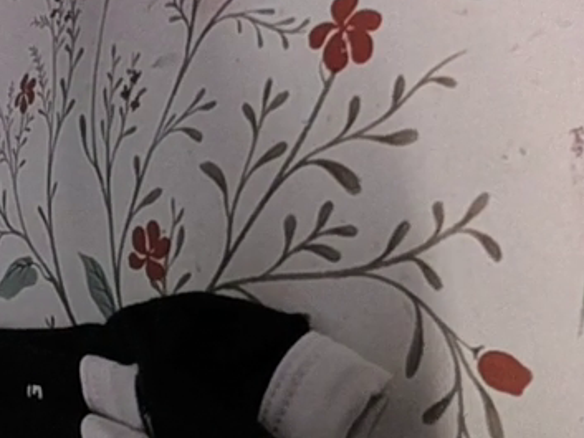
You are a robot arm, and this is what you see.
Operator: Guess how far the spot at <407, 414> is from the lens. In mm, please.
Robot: Its depth is about 105 mm.
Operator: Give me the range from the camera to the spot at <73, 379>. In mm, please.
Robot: The spot at <73, 379> sits about 128 mm away.
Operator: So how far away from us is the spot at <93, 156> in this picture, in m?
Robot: The depth is 0.159 m.
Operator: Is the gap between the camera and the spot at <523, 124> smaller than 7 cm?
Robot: no
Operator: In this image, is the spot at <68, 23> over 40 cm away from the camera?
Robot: no
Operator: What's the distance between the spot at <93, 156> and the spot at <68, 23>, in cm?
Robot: I get 5.4 cm.
